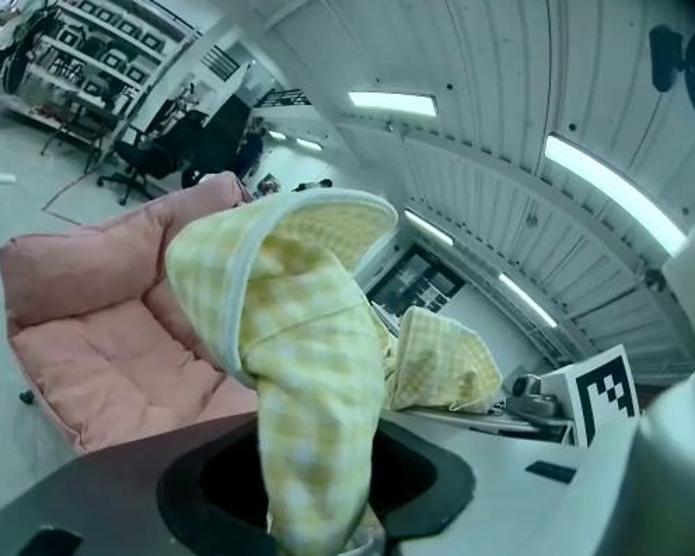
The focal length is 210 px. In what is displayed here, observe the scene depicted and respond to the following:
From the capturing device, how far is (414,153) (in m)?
3.139

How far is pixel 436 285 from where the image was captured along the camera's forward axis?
4.804 m

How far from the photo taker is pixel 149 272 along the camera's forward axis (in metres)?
0.440

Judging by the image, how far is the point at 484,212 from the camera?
3.040 metres

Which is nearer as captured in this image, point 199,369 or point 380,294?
point 199,369

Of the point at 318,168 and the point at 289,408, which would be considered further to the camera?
the point at 318,168

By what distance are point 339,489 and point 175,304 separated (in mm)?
674

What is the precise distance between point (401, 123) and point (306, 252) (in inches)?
139.28

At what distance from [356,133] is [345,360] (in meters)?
4.548

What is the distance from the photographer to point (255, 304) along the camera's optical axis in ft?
0.215

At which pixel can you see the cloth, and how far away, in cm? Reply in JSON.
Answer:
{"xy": [299, 355], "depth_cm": 6.2}

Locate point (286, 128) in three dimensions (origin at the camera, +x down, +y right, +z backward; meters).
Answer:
(-3.881, -1.413, -4.777)

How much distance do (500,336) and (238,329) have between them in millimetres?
5449

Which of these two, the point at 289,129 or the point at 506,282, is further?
the point at 289,129

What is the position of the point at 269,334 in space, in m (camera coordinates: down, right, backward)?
(0.018, -0.025, -0.062)

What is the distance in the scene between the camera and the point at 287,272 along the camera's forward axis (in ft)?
0.247

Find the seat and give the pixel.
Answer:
[102, 334]

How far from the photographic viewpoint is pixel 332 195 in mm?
85

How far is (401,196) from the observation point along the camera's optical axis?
4438 millimetres
